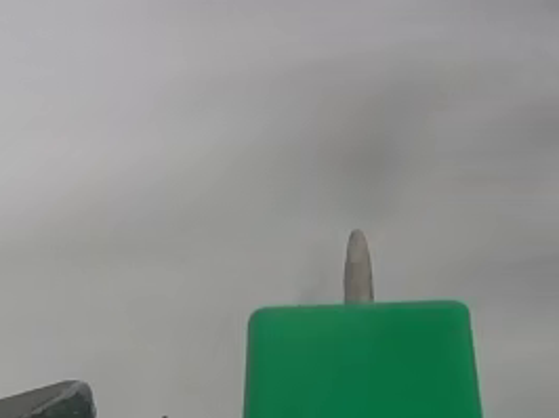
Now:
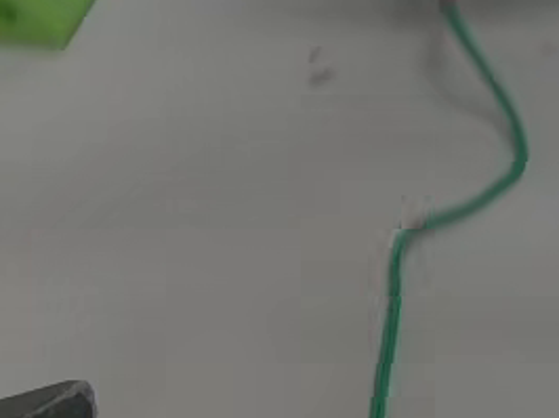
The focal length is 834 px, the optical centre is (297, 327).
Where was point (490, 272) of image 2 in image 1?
out of view
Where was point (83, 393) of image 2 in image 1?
on the gripper
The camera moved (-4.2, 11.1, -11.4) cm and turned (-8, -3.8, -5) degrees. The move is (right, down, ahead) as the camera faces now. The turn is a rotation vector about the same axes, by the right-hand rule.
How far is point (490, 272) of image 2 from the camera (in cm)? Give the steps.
Match in image 1: out of view, so can't triangulate
Depth by eye ≈ 17.9 cm
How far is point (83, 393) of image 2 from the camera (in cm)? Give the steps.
Match in image 1: it moves with the camera, so can't triangulate
Depth by eye ≈ 9.6 cm
